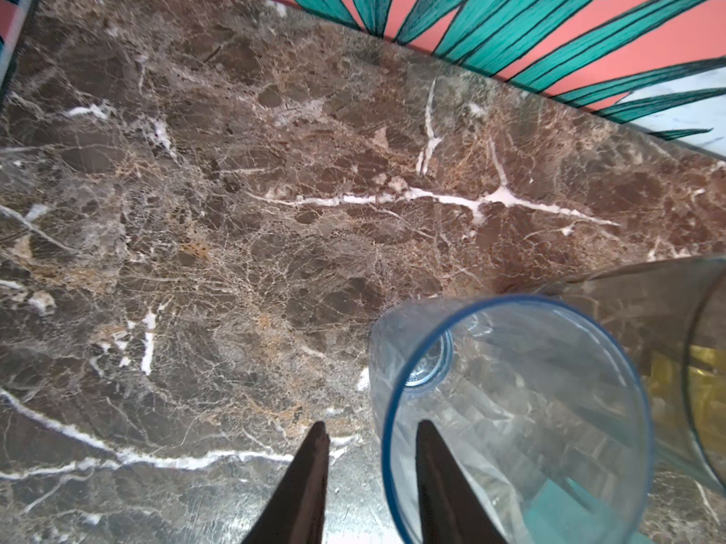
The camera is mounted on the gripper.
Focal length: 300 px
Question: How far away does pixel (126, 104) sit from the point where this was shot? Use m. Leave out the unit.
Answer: 0.215

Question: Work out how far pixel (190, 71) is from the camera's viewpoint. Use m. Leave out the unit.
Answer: 0.219

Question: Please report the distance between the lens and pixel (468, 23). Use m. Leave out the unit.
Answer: 0.215

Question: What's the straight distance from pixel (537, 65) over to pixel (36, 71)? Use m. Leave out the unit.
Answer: 0.363

